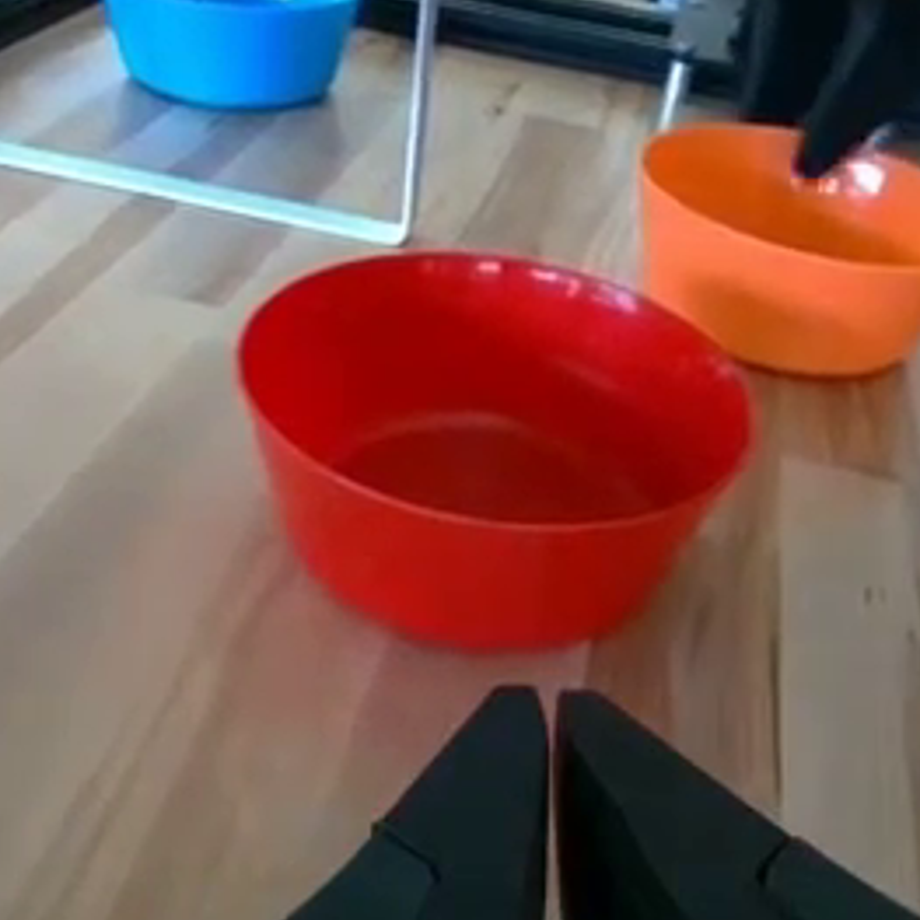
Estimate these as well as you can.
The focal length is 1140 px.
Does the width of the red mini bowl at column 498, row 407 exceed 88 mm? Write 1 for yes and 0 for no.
1
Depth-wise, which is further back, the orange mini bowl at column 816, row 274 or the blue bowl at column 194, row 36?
The blue bowl.
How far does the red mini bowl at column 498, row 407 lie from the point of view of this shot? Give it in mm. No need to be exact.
322 mm.
